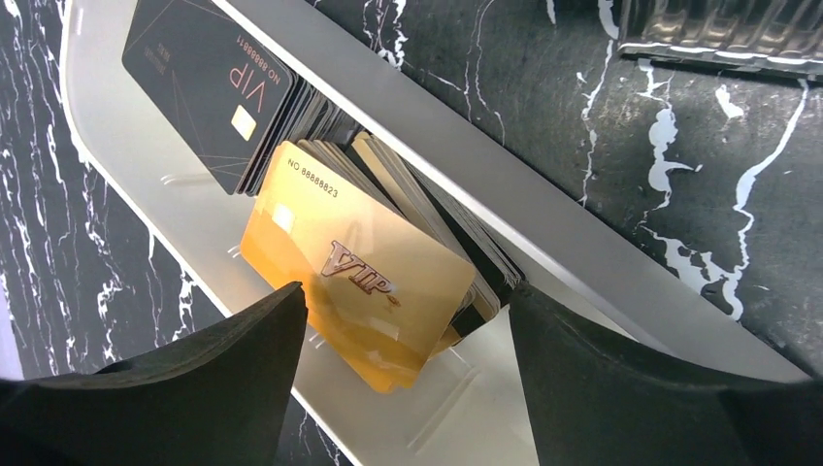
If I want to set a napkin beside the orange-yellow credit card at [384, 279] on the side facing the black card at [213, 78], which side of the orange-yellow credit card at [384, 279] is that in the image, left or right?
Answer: left
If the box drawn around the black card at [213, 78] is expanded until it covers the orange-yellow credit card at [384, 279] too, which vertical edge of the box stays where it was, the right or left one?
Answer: left
